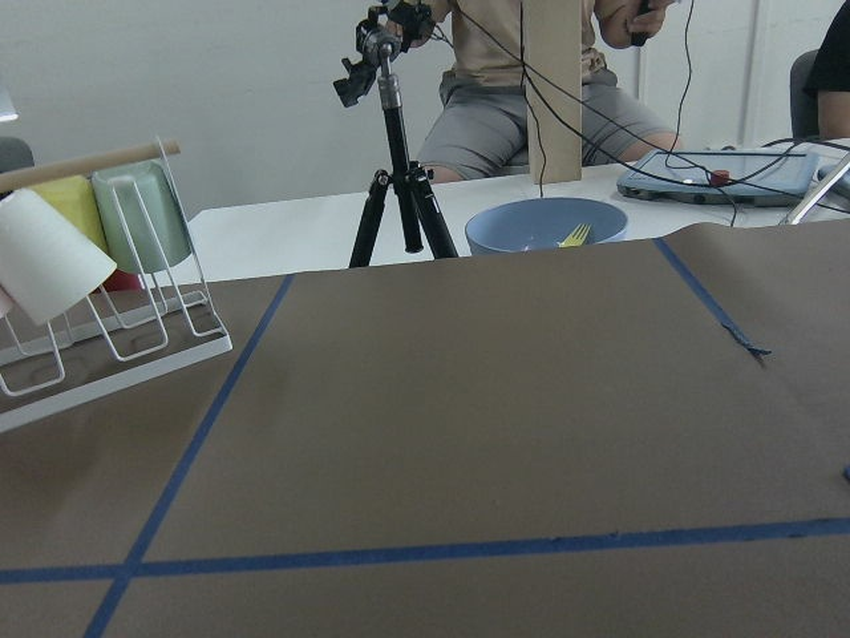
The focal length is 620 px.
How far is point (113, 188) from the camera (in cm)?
49.0
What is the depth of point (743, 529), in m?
0.313
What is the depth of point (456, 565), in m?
0.316
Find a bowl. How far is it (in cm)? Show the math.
Location: (529, 225)
Edge pixels: (465, 231), (625, 215)
Size in the image = √((625 − 465)² + (231 − 215)²) = 161 px
True size ≈ 19.5 cm
Depth = focal length × true size ÷ size in the image = 620 × 19.5 ÷ 161 = 75.1 cm
